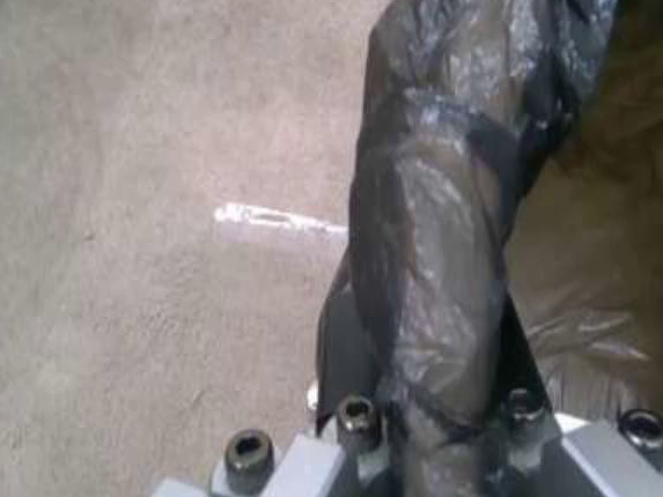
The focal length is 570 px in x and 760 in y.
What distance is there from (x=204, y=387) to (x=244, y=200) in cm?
17.2

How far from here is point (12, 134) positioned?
61.3 centimetres

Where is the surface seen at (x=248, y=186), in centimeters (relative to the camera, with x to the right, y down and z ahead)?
(-9.0, -5.0, 62.9)

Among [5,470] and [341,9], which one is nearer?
[5,470]

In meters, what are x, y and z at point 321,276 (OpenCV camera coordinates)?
(-0.010, 0.022, 0.587)

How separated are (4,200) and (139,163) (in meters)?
0.132

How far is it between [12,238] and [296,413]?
0.304 meters

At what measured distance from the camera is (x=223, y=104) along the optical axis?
2.232ft

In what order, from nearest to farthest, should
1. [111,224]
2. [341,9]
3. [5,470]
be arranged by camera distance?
[5,470] → [111,224] → [341,9]

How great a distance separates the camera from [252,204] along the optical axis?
621 millimetres

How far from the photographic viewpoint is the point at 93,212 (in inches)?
23.18

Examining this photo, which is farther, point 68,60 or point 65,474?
point 68,60

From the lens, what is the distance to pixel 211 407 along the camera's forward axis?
507mm

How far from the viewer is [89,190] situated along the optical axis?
60.2cm

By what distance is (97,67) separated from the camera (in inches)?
26.57

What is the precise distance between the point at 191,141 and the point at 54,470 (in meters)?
0.301

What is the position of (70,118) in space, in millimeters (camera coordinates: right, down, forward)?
(-286, -107, 638)

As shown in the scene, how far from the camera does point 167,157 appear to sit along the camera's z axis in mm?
641

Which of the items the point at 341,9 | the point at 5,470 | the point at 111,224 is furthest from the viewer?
the point at 341,9

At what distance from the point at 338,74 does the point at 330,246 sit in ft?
0.683

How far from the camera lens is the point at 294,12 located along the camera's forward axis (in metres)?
0.777

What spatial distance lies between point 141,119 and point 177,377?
256 millimetres

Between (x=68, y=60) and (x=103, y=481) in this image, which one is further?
(x=68, y=60)
